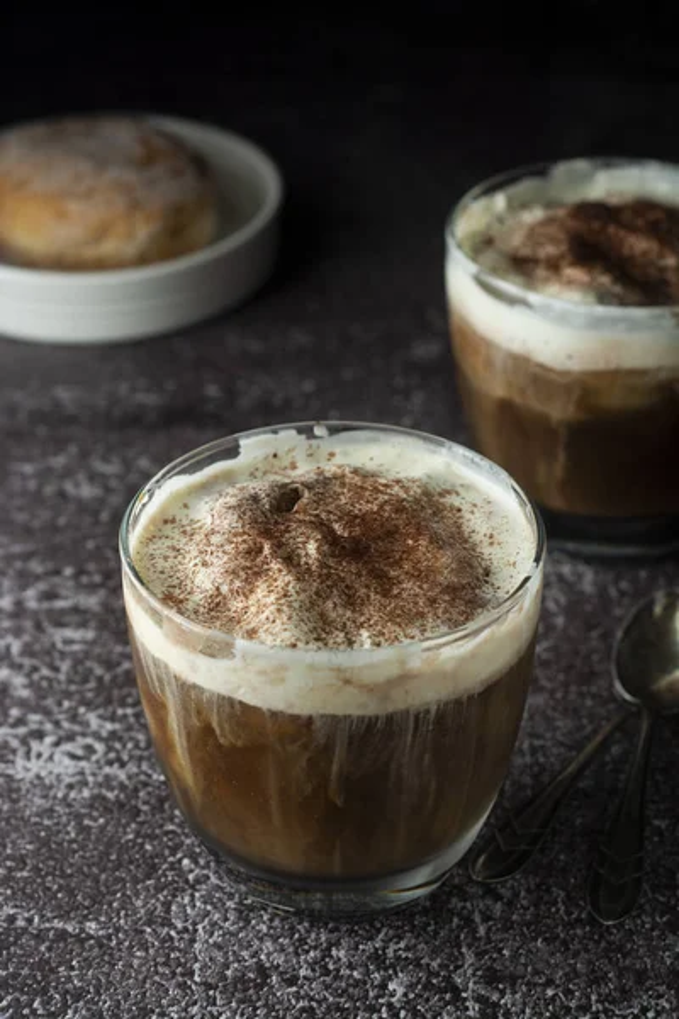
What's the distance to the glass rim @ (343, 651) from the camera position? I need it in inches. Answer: 16.7 inches or so.
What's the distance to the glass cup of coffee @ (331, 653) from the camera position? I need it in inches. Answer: 16.6 inches or so.
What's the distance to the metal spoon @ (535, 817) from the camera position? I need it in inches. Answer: 19.7 inches or so.
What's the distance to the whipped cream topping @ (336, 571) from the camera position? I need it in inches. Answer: 17.6 inches or so.
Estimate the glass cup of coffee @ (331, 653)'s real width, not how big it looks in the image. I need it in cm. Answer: Looks like 7.9 centimeters.
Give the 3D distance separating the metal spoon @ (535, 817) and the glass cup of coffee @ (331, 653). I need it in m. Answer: Around 0.099 meters, point to point.
